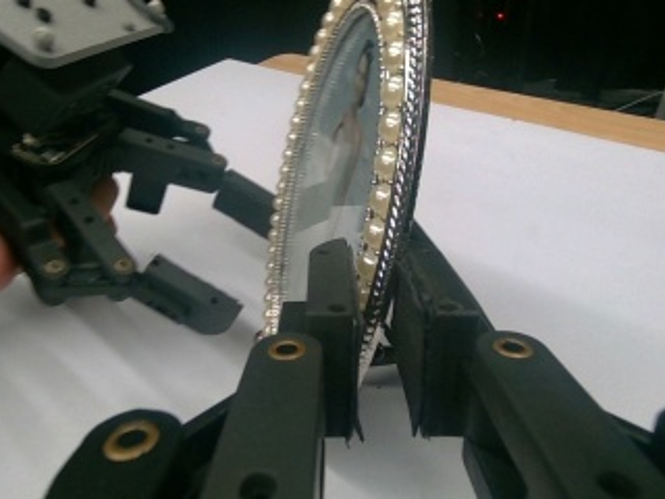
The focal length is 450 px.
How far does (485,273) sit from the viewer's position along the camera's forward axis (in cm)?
25.8

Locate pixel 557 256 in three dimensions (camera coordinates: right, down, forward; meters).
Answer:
(0.132, 0.004, 0.264)

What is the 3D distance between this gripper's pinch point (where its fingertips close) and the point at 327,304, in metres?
0.036

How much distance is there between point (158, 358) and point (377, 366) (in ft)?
0.372

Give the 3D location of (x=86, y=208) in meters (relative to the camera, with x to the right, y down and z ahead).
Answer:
(-0.097, -0.016, 0.177)

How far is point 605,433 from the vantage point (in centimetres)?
5.2

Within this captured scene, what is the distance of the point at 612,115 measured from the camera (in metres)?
0.420

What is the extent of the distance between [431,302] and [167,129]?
0.636 feet

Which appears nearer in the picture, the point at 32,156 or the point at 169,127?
the point at 32,156

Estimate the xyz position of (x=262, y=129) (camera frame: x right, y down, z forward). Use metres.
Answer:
(-0.066, -0.113, 0.427)

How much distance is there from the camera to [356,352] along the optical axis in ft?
0.252

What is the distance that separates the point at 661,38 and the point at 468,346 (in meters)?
1.740

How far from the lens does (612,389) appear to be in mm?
199

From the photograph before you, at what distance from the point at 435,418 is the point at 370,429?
0.124 meters

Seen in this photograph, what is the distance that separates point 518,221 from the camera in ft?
0.953

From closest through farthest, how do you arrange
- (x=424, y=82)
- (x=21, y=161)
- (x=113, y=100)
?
(x=424, y=82) < (x=21, y=161) < (x=113, y=100)

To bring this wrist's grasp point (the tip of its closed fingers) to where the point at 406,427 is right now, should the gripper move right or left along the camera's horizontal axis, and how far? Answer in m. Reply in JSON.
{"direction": "right", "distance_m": 0.023}

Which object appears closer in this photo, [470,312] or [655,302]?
[470,312]

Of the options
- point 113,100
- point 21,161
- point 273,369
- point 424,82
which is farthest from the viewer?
point 113,100

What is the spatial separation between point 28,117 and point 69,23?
3.9cm

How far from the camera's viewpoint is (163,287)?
0.562 ft

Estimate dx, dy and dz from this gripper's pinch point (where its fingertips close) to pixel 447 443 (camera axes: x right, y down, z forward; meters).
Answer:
(0.039, 0.074, 0.075)

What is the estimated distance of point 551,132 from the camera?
37.3 cm

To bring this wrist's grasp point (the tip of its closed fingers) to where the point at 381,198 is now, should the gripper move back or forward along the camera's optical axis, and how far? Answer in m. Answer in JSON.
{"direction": "back", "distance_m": 0.022}

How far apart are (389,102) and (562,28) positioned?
1.752 meters

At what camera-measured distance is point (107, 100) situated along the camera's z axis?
213 millimetres

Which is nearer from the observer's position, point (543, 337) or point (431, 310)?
point (431, 310)
